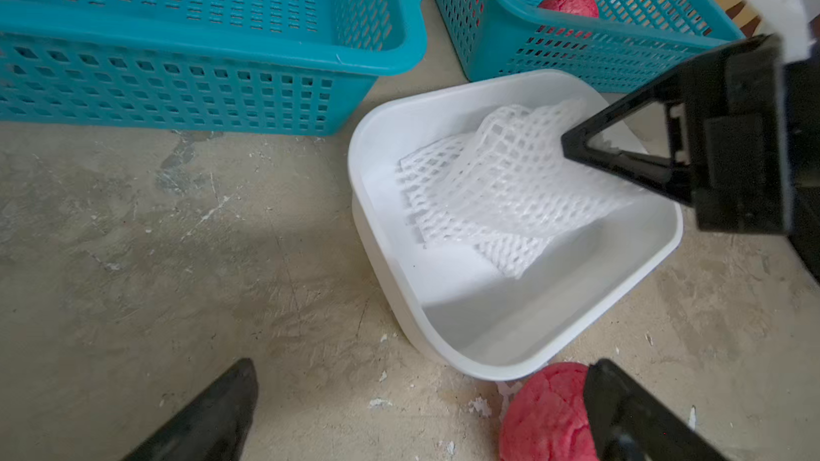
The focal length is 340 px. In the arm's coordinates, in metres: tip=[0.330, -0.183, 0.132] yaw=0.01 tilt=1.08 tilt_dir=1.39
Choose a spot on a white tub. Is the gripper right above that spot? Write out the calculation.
White tub: at (465, 309)
Where the gripper would land: (354, 401)
Offset right in the picture ≈ 0.071 m
Offset up in the picture ≈ 0.053 m
Picture right, in the arm's axes = (cos(yaw), sin(yaw)) = (cos(0.01), sin(0.01)) = (1.000, 0.010)
Picture up, in the arm's axes = (-sin(yaw), cos(yaw)) = (-0.010, 1.000)
Move = offset right × picture right + offset up × picture up = 0.071 × (1.000, 0.010) + 0.053 × (-0.010, 1.000) = (0.070, 0.054) m
New position = tip + move = (0.330, -0.183) + (0.070, 0.054) = (0.400, -0.129) m
Distance to move = √(0.070² + 0.054²) = 0.088 m
Lined up (within 0.02 m)? 0.088 ≥ 0.02, so no
